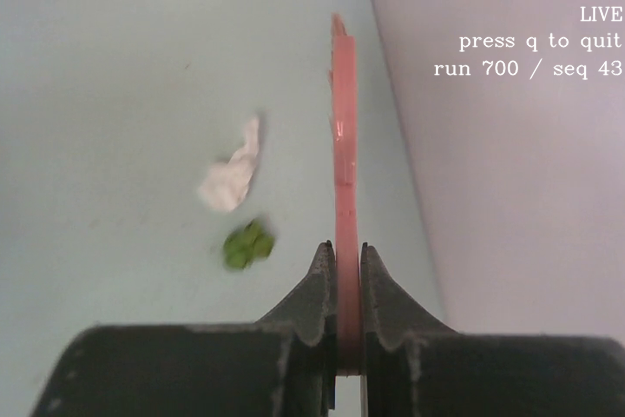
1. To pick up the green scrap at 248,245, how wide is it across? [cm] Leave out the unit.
3.1
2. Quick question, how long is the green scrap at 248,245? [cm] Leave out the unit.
4.5
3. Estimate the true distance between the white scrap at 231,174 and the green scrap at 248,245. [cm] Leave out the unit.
6.0
